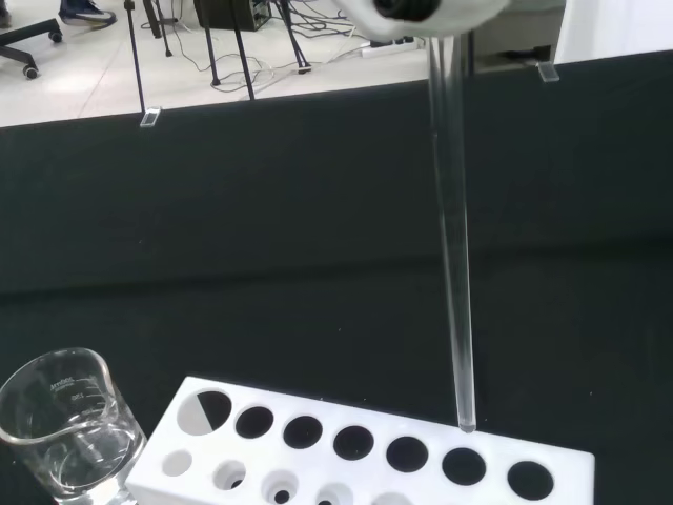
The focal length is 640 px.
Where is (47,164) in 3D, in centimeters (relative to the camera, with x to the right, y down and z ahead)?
(-34.5, -10.5, 76.7)

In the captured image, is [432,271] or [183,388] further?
[432,271]

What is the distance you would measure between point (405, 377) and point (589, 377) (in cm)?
12.9

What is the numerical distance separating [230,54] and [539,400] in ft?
8.409

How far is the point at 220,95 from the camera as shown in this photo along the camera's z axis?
2485mm

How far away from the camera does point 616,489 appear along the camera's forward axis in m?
0.395

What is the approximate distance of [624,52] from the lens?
1.467 m

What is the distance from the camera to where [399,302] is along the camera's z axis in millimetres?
533

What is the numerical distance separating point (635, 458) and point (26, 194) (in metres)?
0.652

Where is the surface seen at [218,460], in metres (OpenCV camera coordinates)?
(-0.064, 0.109, 0.340)

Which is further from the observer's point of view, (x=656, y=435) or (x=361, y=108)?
(x=361, y=108)

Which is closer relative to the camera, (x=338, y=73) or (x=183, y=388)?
(x=183, y=388)

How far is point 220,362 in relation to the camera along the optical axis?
0.507 m

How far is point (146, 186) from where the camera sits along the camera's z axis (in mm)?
708

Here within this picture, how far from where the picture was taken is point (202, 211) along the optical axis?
66.1 cm

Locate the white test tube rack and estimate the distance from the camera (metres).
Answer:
[347, 452], 0.346 metres

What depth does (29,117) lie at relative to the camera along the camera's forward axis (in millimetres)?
2537

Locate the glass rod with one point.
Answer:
(452, 241)

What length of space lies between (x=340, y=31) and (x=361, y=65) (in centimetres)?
37.0
